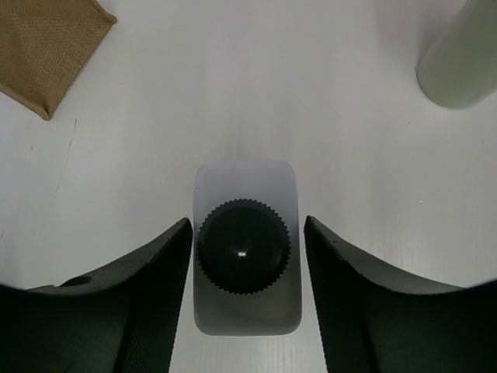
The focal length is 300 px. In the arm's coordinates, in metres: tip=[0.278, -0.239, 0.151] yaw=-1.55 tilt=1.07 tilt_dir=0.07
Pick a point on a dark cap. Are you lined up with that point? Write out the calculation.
Dark cap: at (245, 247)
Spot straight below the gripper: (247, 225)
Offset right in the picture ~ 0.001 m
Offset up in the picture ~ -0.011 m
Picture right, in the arm's axes = (cos(yaw), sin(yaw)) = (cos(-1.55), sin(-1.55)) = (0.021, -1.000)
Picture up, in the arm's axes = (-sin(yaw), cos(yaw)) = (1.000, 0.021)
Move = offset right * picture right + offset up * picture up = 0.001 * (0.021, -1.000) + (-0.011) * (1.000, 0.021) = (-0.011, -0.001) m
New position = tip + move = (0.278, -0.239) + (-0.011, -0.001) = (0.267, -0.240) m
Length of the move = sqrt((-0.011)**2 + (-0.001)**2) = 0.011 m
Lined up (within 0.02 m)? 0.011 < 0.02, so yes
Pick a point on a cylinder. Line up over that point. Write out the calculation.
Cylinder: at (462, 62)
Spot straight below the gripper: (247, 225)
Offset right in the picture ~ 0.158 m
Offset up in the picture ~ 0.126 m
Picture right, in the arm's axes = (cos(yaw), sin(yaw)) = (cos(-1.55), sin(-1.55)) = (0.021, -1.000)
Picture up, in the arm's axes = (-sin(yaw), cos(yaw)) = (1.000, 0.021)
Move = offset right * picture right + offset up * picture up = 0.158 * (0.021, -1.000) + 0.126 * (1.000, 0.021) = (0.129, -0.155) m
New position = tip + move = (0.278, -0.239) + (0.129, -0.155) = (0.407, -0.394) m
Length of the move = sqrt(0.129**2 + (-0.155)**2) = 0.202 m
Lined up before the move (within 0.02 m)? 0.202 >= 0.02, so no
